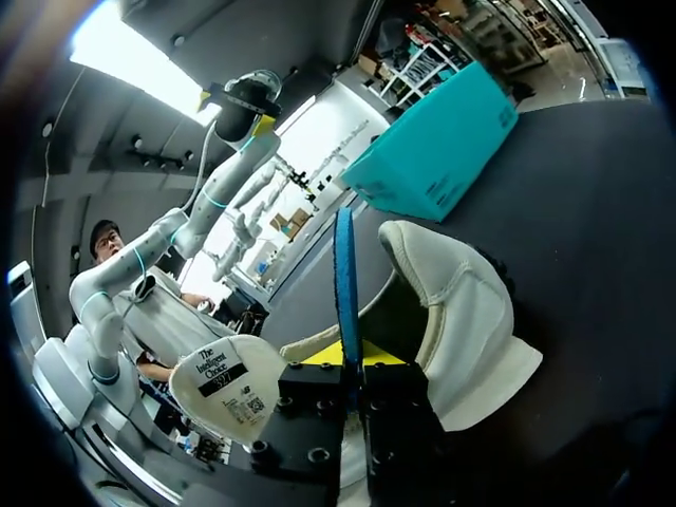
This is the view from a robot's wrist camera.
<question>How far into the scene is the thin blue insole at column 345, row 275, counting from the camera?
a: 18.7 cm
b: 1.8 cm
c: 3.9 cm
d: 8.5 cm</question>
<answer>d</answer>
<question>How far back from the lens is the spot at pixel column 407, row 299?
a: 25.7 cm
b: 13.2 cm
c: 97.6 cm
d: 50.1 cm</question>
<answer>b</answer>
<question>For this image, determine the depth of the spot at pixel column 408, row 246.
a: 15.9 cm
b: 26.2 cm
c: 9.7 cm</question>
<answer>c</answer>
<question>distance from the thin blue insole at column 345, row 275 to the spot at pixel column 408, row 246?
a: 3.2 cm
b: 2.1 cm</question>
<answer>a</answer>
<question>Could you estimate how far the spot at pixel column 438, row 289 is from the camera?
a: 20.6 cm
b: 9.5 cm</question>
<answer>b</answer>
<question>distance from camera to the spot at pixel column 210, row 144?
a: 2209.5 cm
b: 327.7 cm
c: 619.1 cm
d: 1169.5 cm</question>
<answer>b</answer>
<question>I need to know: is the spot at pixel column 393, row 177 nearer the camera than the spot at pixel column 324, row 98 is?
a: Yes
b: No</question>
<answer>a</answer>
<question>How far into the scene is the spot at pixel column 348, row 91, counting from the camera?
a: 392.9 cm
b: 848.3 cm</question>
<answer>a</answer>
